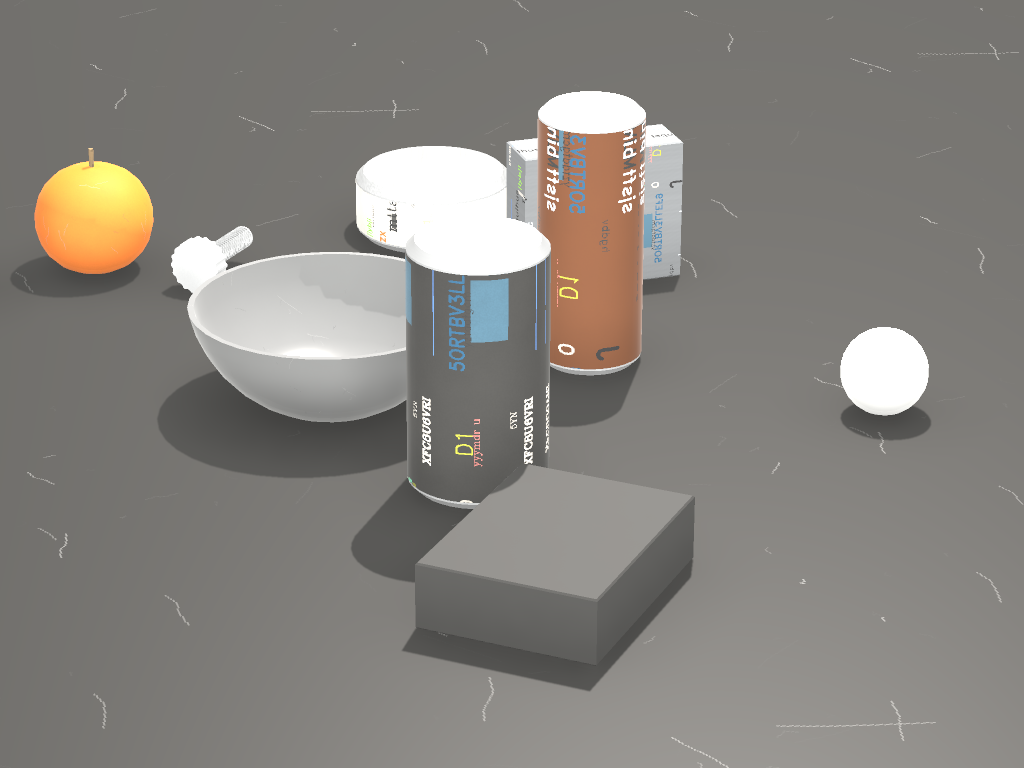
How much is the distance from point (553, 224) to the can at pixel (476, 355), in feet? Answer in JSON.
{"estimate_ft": 0.5}
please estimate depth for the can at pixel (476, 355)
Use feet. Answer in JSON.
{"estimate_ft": 5.1}
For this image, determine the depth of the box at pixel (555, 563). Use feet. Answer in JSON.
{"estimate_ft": 4.9}
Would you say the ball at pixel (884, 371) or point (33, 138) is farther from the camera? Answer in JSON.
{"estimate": "point (33, 138)"}
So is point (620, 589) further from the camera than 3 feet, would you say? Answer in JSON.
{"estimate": true}
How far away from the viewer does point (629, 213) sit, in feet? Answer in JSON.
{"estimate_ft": 5.6}
